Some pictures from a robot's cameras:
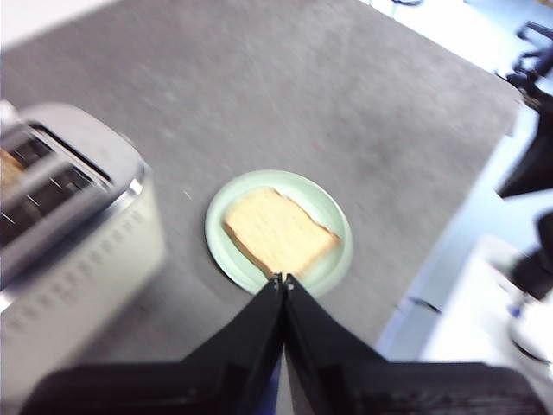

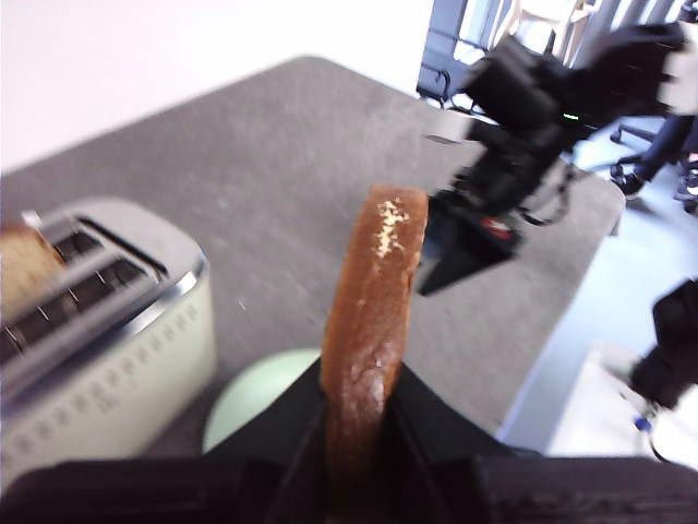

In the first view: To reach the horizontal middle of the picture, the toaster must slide right.
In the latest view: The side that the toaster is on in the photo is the left.
